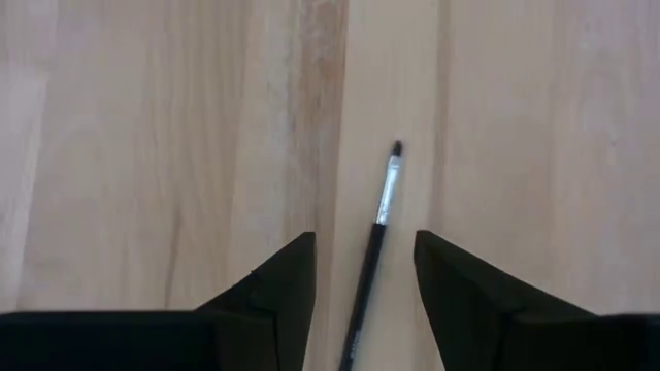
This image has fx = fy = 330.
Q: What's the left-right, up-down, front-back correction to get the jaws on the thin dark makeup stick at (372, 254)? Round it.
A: Right by 0 inches; down by 1 inch; forward by 1 inch.
